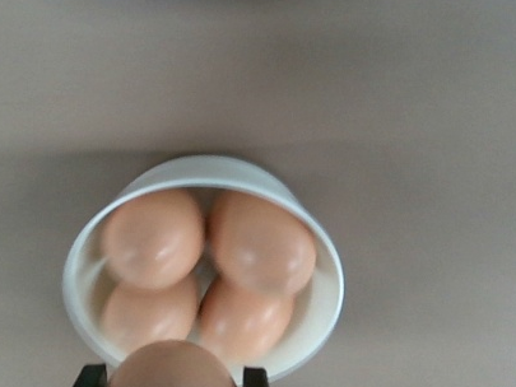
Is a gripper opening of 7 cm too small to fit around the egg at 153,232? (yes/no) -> No.
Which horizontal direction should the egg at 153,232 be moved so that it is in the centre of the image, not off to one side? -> right
